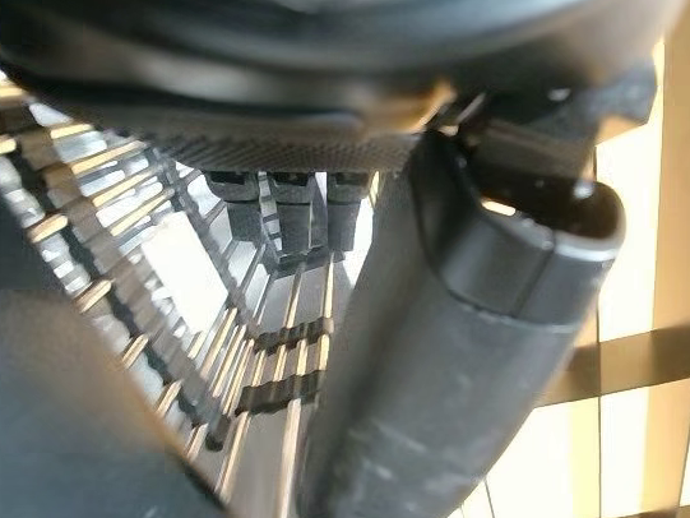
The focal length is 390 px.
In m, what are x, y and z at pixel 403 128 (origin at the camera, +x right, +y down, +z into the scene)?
(0.009, -0.020, 0.062)

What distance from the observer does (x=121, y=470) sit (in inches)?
2.93

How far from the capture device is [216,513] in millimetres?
100

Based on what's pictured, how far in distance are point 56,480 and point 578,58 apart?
0.317ft

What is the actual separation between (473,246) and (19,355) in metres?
0.073

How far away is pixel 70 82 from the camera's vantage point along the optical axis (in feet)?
0.158

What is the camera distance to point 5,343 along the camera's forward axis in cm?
6.2

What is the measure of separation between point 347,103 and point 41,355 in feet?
0.220

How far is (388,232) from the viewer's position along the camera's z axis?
55mm

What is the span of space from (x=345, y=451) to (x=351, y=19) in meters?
0.065

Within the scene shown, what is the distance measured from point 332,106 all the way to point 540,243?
3.1 centimetres

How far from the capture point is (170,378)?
21.1 cm

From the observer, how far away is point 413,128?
0.062m

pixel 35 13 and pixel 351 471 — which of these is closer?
pixel 35 13

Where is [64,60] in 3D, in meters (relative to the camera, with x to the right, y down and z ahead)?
(-0.032, -0.023, 0.046)

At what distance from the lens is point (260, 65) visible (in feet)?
0.152

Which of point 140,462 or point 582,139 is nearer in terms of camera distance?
point 582,139

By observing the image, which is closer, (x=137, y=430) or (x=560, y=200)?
(x=560, y=200)

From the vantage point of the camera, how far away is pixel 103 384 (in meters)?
0.080

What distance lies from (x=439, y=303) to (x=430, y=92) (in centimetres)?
2.7

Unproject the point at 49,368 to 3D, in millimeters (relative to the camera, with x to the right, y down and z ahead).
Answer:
(-53, 19, 68)
